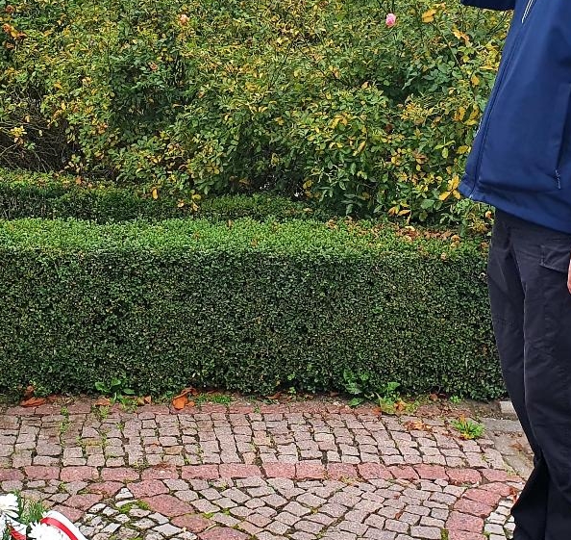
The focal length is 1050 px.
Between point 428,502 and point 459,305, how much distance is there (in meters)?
1.26

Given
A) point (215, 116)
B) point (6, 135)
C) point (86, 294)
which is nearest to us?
point (86, 294)

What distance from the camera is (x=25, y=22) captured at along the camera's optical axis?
738 centimetres

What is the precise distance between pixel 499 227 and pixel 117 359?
2.25 m

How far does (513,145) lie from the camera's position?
3089 millimetres

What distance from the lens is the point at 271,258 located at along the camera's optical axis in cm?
497

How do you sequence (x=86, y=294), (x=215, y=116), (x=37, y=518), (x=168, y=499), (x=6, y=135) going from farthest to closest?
(x=6, y=135), (x=215, y=116), (x=86, y=294), (x=168, y=499), (x=37, y=518)

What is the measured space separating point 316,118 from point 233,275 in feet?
3.77

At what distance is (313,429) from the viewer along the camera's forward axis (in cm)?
476

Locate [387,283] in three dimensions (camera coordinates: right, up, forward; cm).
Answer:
(49, -6, 505)

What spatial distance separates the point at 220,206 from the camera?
616 cm

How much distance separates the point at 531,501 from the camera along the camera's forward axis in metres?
3.48

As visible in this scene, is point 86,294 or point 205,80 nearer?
point 86,294

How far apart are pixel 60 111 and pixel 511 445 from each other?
3.78 meters

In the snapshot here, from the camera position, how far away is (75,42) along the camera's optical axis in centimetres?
694

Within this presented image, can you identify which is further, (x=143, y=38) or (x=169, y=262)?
(x=143, y=38)

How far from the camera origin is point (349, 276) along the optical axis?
5013 millimetres

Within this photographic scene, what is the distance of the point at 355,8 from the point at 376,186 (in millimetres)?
1217

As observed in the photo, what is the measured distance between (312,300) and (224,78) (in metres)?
1.69

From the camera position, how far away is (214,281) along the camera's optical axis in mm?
4956

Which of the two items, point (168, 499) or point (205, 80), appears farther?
point (205, 80)

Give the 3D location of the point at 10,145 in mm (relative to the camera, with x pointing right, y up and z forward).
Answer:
(-2000, 899, 7500)

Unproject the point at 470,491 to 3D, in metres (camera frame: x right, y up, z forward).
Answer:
(0.73, -0.88, 4.24)
